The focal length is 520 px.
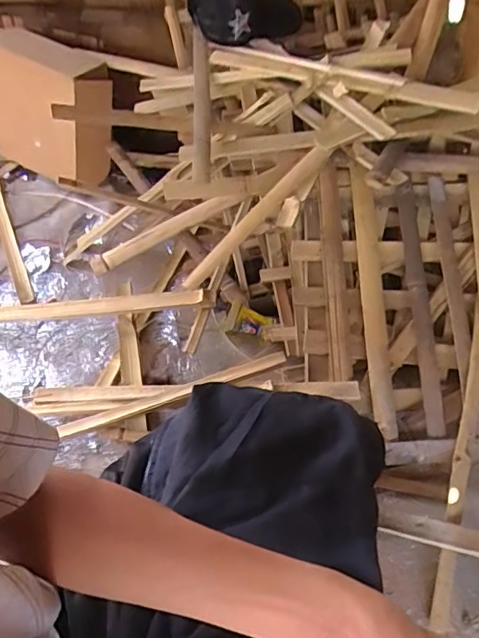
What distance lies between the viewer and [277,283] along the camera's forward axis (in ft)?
3.034

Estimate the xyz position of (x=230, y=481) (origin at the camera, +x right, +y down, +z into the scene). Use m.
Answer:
(-0.009, 0.166, 0.520)

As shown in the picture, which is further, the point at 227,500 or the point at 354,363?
the point at 354,363

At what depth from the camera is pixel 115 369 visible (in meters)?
0.872

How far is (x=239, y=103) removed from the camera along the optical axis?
41.14 inches

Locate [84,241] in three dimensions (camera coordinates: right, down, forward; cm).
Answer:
(-31.8, -15.8, 107.0)

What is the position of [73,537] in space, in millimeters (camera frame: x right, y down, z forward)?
(-123, 162, 379)

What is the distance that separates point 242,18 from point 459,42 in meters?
0.496

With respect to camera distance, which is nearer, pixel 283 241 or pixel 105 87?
pixel 283 241

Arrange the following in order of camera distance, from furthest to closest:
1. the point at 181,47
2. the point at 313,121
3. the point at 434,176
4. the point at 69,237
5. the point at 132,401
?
the point at 181,47 → the point at 69,237 → the point at 313,121 → the point at 434,176 → the point at 132,401

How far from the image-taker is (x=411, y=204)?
89.8 centimetres

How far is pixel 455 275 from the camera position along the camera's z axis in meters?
0.862

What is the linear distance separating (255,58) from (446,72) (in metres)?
0.419

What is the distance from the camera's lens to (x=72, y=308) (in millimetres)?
900

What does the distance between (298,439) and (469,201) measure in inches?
23.32

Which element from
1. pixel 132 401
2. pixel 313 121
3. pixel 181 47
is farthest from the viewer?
pixel 181 47

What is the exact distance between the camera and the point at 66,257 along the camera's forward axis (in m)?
1.052

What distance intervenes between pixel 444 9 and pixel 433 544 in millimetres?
939

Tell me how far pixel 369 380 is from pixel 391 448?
108 millimetres

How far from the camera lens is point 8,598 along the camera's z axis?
273 millimetres

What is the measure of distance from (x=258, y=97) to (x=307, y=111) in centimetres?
9.5

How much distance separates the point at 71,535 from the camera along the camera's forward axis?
379 millimetres

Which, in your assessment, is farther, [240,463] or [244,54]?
[244,54]
